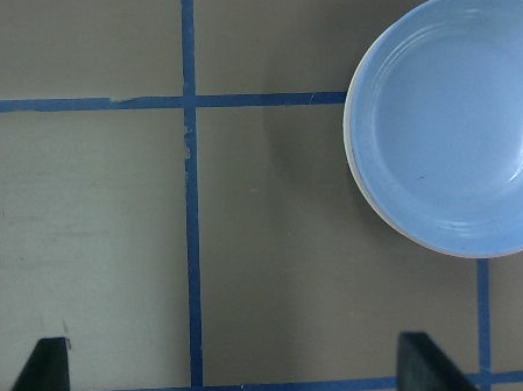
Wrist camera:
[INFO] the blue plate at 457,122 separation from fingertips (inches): 14.3
